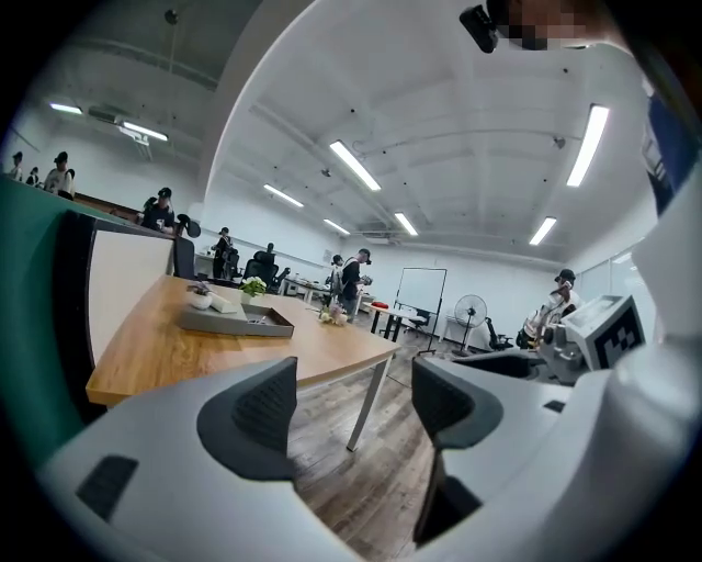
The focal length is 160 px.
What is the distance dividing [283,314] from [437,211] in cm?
499.0

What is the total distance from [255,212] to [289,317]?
5.143 metres

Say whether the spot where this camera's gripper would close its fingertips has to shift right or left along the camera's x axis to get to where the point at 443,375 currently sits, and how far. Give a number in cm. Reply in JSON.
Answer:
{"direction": "right", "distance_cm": 3.1}

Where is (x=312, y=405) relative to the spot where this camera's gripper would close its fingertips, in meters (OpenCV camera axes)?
(-0.332, 0.909, 0.981)

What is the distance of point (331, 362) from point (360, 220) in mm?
6179

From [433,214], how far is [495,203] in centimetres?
176.6

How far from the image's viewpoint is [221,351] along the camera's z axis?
303 mm

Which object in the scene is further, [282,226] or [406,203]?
[282,226]

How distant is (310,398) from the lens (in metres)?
1.165

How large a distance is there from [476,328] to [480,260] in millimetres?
2064

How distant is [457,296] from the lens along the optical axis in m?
4.539

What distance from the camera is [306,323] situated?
2.528 feet

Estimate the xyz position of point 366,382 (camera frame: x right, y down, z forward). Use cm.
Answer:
(14.1, 110.7, 165.0)

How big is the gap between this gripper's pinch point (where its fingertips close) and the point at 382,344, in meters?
0.720

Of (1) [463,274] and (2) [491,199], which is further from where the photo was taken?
(1) [463,274]

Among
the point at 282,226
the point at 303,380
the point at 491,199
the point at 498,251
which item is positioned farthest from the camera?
the point at 282,226

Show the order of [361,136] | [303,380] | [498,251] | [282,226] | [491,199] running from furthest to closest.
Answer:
1. [282,226]
2. [498,251]
3. [491,199]
4. [361,136]
5. [303,380]

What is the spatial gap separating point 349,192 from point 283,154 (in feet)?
6.504

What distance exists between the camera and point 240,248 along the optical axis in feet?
14.304

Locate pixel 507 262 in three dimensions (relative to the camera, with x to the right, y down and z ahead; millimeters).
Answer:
(4553, -551, 3891)

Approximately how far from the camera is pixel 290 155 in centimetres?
312.3

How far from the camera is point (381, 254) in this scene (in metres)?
6.131

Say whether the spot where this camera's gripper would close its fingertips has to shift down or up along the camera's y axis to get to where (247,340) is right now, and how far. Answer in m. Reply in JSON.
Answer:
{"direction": "down", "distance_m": 0.113}

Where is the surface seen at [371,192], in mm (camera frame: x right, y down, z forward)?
(469, -2413, 4184)

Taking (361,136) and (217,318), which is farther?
(361,136)

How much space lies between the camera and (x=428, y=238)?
17.446ft

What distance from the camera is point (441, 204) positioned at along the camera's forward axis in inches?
155.16
